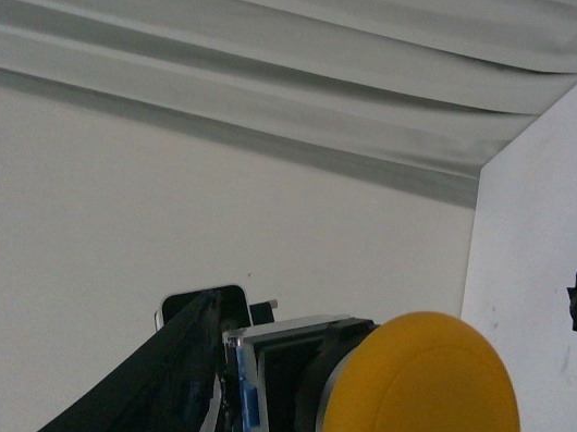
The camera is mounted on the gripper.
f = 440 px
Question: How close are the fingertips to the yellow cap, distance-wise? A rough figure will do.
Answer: The yellow cap is located 3 cm from the end effector's fingertips.

